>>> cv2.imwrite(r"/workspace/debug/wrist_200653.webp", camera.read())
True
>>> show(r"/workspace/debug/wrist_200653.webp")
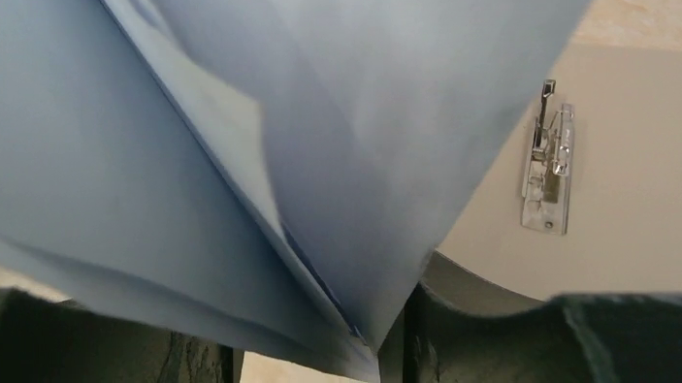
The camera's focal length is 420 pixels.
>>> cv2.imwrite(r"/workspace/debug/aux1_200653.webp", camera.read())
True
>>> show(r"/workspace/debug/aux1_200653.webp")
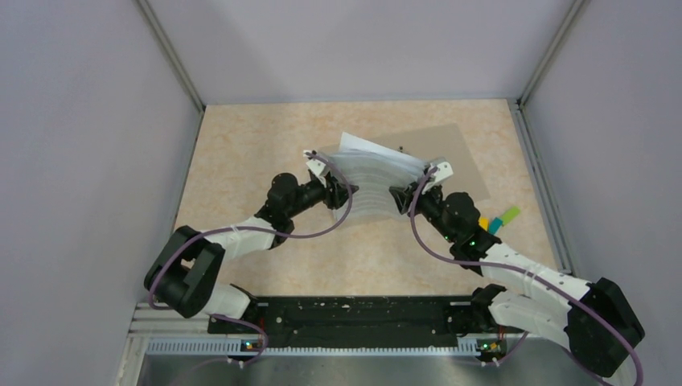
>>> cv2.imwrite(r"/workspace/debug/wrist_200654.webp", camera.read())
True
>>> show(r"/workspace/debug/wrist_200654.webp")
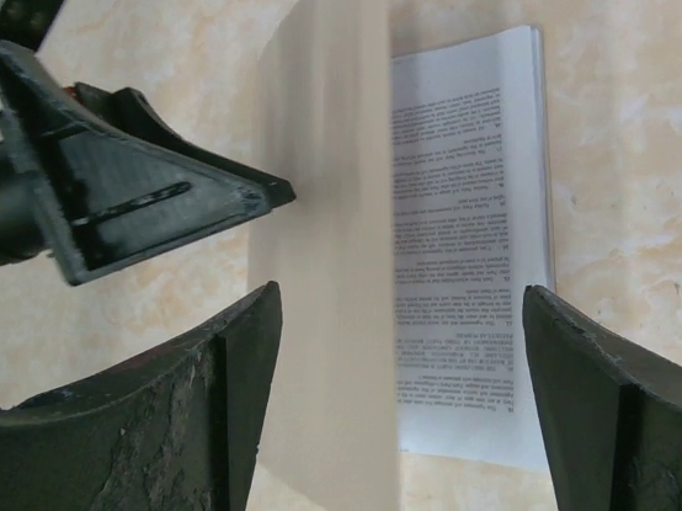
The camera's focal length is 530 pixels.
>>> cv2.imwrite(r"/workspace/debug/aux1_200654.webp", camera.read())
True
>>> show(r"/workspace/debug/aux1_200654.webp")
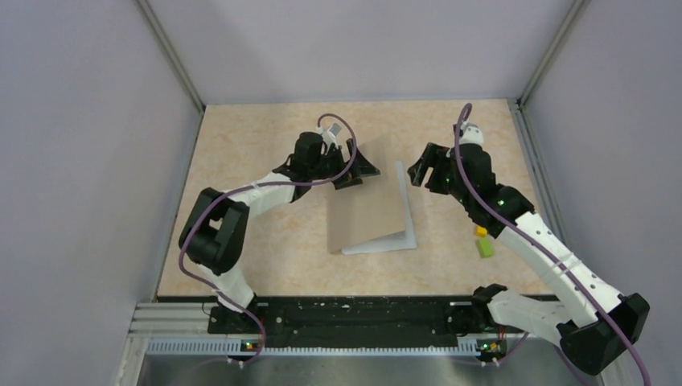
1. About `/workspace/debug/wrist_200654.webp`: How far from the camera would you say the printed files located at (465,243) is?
0.385 meters
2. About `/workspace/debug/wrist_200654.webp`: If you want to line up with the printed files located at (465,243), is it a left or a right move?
Right
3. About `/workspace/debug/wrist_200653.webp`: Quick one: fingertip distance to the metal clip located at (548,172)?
0.259 meters
